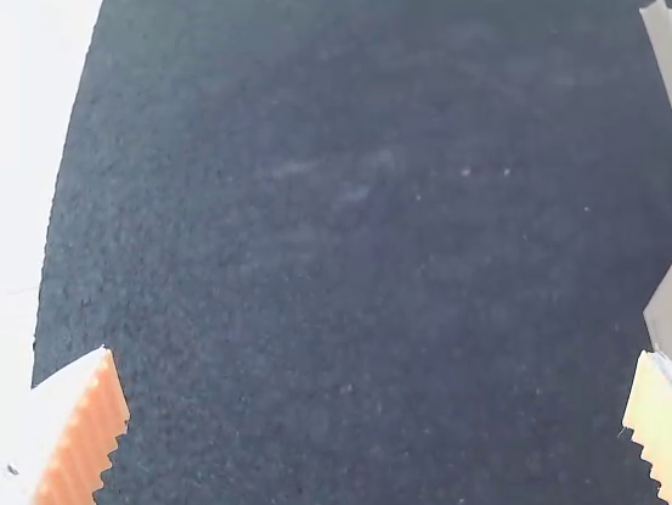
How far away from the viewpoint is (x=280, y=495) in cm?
32.9

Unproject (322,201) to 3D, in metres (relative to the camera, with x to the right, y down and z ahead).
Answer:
(-0.008, -0.032, 0.419)

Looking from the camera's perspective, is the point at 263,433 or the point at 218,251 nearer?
the point at 263,433

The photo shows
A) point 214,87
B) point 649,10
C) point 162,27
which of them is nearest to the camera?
point 649,10

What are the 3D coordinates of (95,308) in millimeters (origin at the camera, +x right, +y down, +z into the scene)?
(-153, 35, 397)

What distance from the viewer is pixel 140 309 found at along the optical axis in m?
0.39

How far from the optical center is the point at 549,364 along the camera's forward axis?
1.147 ft

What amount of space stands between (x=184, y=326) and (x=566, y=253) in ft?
0.76

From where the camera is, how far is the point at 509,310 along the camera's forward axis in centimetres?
36.9

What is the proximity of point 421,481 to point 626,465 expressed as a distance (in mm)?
112

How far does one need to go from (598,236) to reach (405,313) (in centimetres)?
13.0

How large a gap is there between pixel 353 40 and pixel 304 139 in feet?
0.34

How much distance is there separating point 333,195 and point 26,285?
225 mm

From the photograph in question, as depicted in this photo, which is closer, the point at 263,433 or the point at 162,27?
the point at 263,433

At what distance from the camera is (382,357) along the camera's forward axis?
363 mm

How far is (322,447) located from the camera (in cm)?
34.0

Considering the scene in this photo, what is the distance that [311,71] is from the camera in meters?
0.48

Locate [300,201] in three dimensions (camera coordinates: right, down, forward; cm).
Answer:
(-2.2, -3.2, 42.1)

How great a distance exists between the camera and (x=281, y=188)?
42.8 cm

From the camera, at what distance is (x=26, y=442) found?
98 mm

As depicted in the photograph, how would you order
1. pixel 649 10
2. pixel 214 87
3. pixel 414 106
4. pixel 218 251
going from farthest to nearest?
pixel 214 87
pixel 414 106
pixel 218 251
pixel 649 10

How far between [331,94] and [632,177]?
217 mm

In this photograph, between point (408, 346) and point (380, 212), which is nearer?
point (408, 346)
